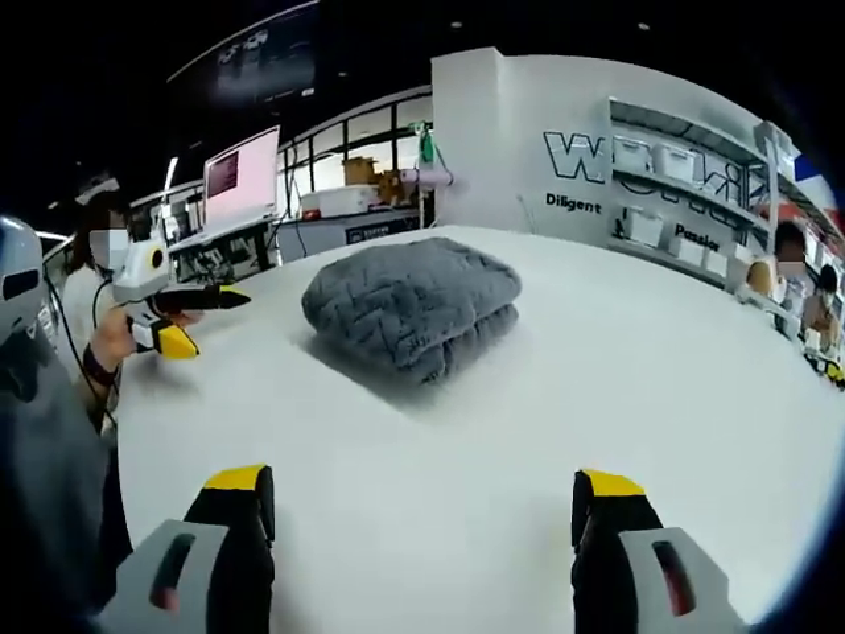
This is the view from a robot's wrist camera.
* **the towel real width:** 0.167 m
* **depth order the monitor vs the towel - farther:** the monitor
* **the table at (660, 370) distance to camera:** 0.205 m
